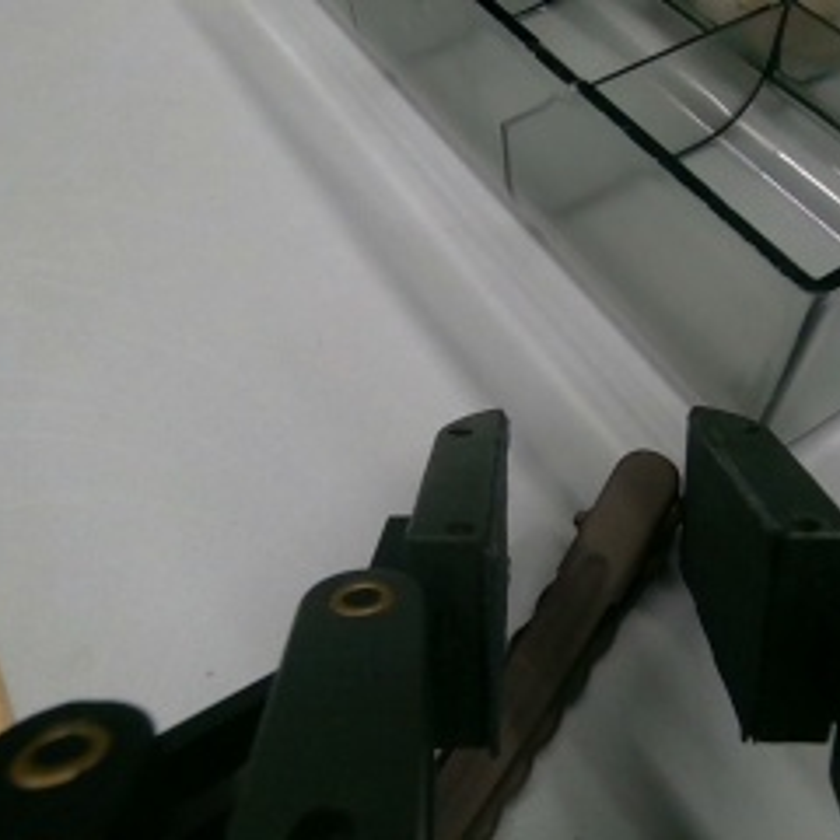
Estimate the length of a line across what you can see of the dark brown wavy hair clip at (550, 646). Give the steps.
True size: about 1.0 cm
Edge pixels: (520, 630), (591, 669)
Size in pixels = sqrt((591 - 520)^2 + (669 - 630)^2) = 81 px
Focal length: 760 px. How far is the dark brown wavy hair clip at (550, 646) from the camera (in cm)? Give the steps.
Depth = focal length * true size / size in pixels = 760 * 1.0 / 81 = 9.4 cm
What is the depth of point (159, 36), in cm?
17.7
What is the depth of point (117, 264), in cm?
14.1
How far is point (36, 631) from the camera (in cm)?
10.5
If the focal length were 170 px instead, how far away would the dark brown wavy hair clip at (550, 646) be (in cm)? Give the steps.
Depth = focal length * true size / size in pixels = 170 * 1.0 / 81 = 2.1 cm
